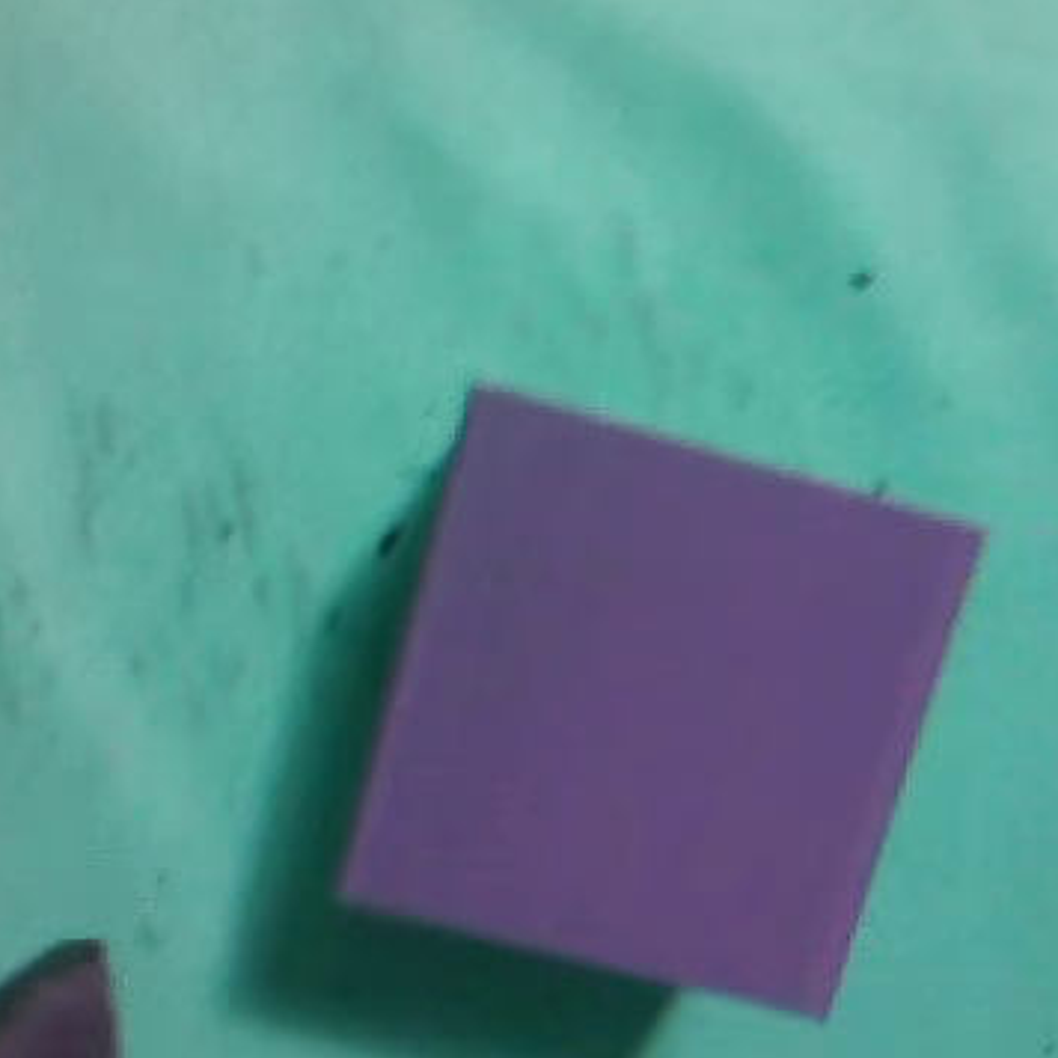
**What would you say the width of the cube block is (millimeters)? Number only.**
53

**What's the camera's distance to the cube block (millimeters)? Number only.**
149

